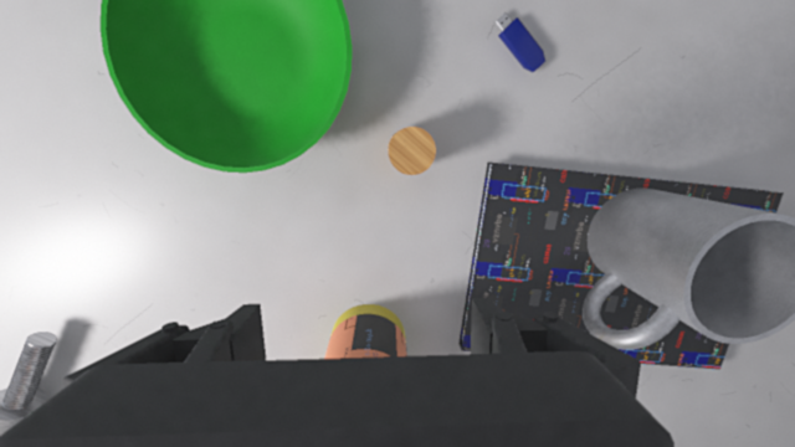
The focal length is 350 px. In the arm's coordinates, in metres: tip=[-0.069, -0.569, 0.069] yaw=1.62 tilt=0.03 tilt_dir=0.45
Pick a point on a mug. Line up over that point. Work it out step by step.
Mug: at (668, 255)
Going straight down, the gripper lands at: (376, 241)
Offset right in the picture ≈ 0.147 m
Offset up in the picture ≈ 0.013 m, ignoring height (the point only appears below the landing spot because of the viewpoint)
Picture right, in the arm's axes = (cos(yaw), sin(yaw)) = (cos(1.62), sin(1.62)) = (-0.049, 0.999)
Picture up, in the arm's axes = (-sin(yaw), cos(yaw)) = (-0.999, -0.049)
Move = offset right * picture right + offset up * picture up = 0.147 * (-0.049, 0.999) + 0.013 * (-0.999, -0.049) = (-0.020, 0.146) m
Goal = tip + move = (-0.069, -0.569) + (-0.020, 0.146) = (-0.089, -0.423) m
Length of the move = sqrt((-0.020)^2 + 0.146^2) = 0.147 m
Lined up before the move (within 0.02 m)? 0.147 >= 0.02, so no
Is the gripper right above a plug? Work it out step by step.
Plug: at (521, 42)
Going straight down, the gripper lands at: (376, 241)
Offset right in the picture ≈ 0.092 m
Offset up in the picture ≈ 0.126 m
Picture right, in the arm's axes = (cos(yaw), sin(yaw)) = (cos(1.62), sin(1.62)) = (-0.049, 0.999)
Picture up, in the arm's axes = (-sin(yaw), cos(yaw)) = (-0.999, -0.049)
Move = offset right * picture right + offset up * picture up = 0.092 * (-0.049, 0.999) + 0.126 * (-0.999, -0.049) = (-0.130, 0.086) m
Goal = tip + move = (-0.069, -0.569) + (-0.130, 0.086) = (-0.199, -0.483) m
Length of the move = sqrt((-0.130)^2 + 0.086^2) = 0.156 m
Lined up (within 0.02 m)? 0.156 >= 0.02, so no
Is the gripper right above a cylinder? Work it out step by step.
Cylinder: at (411, 150)
Going straight down, the gripper lands at: (376, 241)
Offset right in the picture ≈ 0.023 m
Offset up in the picture ≈ 0.064 m
Picture right, in the arm's axes = (cos(yaw), sin(yaw)) = (cos(1.62), sin(1.62)) = (-0.049, 0.999)
Picture up, in the arm's axes = (-sin(yaw), cos(yaw)) = (-0.999, -0.049)
Move = offset right * picture right + offset up * picture up = 0.023 * (-0.049, 0.999) + 0.064 * (-0.999, -0.049) = (-0.065, 0.020) m
Goal = tip + move = (-0.069, -0.569) + (-0.065, 0.020) = (-0.134, -0.549) m
Length of the move = sqrt((-0.065)^2 + 0.020^2) = 0.068 m
Lined up (within 0.02 m)? 0.068 >= 0.02, so no
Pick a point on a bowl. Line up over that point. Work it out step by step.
Bowl: at (230, 75)
Going straight down, the gripper lands at: (376, 241)
Offset right in the picture ≈ -0.087 m
Offset up in the picture ≈ 0.110 m
Picture right, in the arm's axes = (cos(yaw), sin(yaw)) = (cos(1.62), sin(1.62)) = (-0.049, 0.999)
Picture up, in the arm's axes = (-sin(yaw), cos(yaw)) = (-0.999, -0.049)
Move = offset right * picture right + offset up * picture up = -0.087 * (-0.049, 0.999) + 0.110 * (-0.999, -0.049) = (-0.106, -0.092) m
Goal = tip + move = (-0.069, -0.569) + (-0.106, -0.092) = (-0.175, -0.661) m
Length of the move = sqrt((-0.106)^2 + (-0.092)^2) = 0.140 m
Lined up before the move (within 0.02 m)? 0.140 >= 0.02, so no
